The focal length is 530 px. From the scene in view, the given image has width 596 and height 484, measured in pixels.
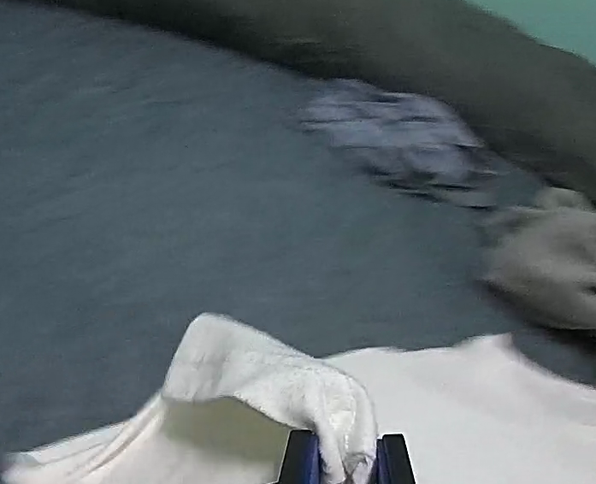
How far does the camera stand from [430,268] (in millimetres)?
564

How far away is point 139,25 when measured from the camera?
2.568ft

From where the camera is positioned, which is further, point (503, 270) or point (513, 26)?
point (513, 26)

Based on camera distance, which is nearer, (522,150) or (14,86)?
(14,86)

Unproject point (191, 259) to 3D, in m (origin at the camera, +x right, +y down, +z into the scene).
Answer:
(-0.094, 0.014, 0.461)

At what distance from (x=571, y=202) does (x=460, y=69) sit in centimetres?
27.5

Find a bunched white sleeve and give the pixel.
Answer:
(274, 398)

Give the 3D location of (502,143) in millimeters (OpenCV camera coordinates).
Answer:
(333, -170, 820)

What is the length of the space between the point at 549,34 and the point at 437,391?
887mm

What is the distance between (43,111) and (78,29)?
0.821 ft

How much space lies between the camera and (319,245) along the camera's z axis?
0.531 m

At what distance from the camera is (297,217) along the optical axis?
55.5 centimetres

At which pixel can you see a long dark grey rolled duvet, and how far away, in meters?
(342, 7), 0.772 meters

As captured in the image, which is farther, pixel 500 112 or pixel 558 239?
pixel 500 112

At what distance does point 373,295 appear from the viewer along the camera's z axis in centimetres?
50.1

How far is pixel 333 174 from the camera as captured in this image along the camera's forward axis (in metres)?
0.641

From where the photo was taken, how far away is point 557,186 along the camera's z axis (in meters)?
0.847

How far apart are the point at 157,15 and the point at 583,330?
0.749 m

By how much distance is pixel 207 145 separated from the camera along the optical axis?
1.965 ft
